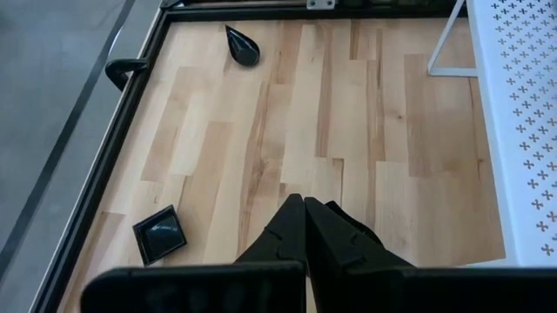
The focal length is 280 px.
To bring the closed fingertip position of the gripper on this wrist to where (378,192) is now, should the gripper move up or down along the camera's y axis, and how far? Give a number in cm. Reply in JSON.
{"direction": "down", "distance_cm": 2.6}

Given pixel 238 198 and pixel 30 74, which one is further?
pixel 30 74

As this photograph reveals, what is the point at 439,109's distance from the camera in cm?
41.6

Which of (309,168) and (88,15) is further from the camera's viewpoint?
(88,15)

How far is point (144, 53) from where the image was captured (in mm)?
521

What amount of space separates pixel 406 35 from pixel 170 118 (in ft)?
1.40

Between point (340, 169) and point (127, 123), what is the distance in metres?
0.36

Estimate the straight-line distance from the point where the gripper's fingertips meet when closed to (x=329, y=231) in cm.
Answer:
3.4

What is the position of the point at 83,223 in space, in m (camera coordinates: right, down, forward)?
(-0.287, 0.095, 0.406)

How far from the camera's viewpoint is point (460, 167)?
37.7 centimetres

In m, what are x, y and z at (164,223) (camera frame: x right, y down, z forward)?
(-0.160, 0.089, 0.388)

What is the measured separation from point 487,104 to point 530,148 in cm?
5.0

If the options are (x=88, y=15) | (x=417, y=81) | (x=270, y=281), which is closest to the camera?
(x=270, y=281)

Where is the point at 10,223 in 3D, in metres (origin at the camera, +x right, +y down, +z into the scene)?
(-1.365, 0.324, 1.410)

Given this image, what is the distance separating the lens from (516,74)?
25.1 cm

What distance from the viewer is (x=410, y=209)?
0.36 meters

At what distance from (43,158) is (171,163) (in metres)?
1.59

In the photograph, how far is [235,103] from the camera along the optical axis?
468 mm

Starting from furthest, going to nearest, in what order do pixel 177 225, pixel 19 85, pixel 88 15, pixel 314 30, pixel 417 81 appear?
pixel 88 15 > pixel 19 85 > pixel 314 30 > pixel 417 81 > pixel 177 225

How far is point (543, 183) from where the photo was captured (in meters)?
0.21

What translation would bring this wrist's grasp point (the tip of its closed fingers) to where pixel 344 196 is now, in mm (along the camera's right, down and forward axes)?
(76, 32, 272)

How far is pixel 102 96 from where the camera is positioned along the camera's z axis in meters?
1.67

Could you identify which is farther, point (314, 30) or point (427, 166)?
point (314, 30)

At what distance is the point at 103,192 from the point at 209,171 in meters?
0.17

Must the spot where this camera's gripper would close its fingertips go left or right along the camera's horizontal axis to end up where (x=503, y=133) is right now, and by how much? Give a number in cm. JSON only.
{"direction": "right", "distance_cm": 17.4}

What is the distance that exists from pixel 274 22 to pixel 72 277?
52.7cm

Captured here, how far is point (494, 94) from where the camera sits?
0.25 metres
